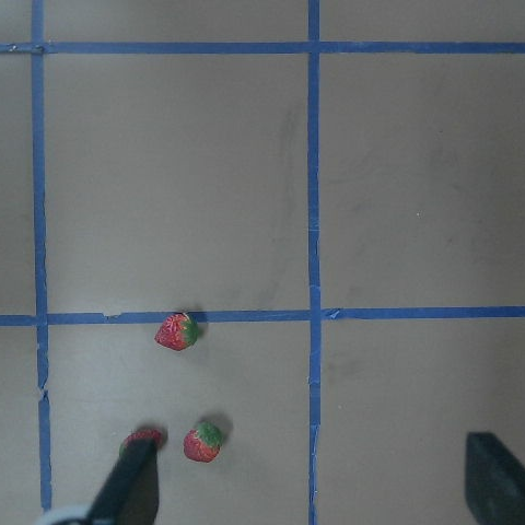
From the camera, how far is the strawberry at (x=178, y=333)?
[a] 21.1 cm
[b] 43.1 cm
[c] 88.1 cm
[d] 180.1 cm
b
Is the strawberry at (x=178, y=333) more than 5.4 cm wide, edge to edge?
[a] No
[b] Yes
a
